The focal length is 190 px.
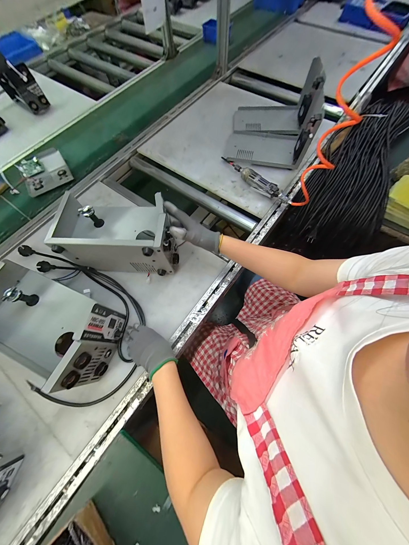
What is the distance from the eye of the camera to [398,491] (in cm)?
10.7

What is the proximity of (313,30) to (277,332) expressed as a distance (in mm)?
1628

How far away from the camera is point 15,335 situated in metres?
0.427

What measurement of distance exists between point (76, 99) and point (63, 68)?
0.350 m

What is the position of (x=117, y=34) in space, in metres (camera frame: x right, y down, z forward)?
(-0.524, -1.436, 1.189)

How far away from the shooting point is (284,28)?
3.512ft

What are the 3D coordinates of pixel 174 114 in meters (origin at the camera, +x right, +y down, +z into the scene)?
(-0.129, -0.696, 0.858)

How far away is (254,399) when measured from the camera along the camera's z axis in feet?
0.748

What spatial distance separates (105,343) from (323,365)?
431 mm

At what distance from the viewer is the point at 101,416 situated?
0.432 meters

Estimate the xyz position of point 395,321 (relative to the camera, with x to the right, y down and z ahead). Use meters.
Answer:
(0.184, 0.048, 0.179)

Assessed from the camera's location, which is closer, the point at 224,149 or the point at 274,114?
the point at 224,149

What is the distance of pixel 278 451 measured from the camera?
16.7cm

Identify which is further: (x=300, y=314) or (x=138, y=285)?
(x=138, y=285)

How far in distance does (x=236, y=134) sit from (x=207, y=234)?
56.0 cm

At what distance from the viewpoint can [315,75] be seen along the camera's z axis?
27.43 inches

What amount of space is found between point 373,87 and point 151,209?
1.485 meters

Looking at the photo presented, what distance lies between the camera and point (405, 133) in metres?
0.702

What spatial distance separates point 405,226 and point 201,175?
0.685 metres

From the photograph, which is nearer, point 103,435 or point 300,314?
point 300,314

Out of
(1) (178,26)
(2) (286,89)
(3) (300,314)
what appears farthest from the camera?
(1) (178,26)

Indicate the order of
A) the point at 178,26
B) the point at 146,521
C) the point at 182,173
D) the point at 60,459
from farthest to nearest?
the point at 178,26 > the point at 182,173 > the point at 60,459 > the point at 146,521

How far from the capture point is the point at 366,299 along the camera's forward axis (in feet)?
0.722
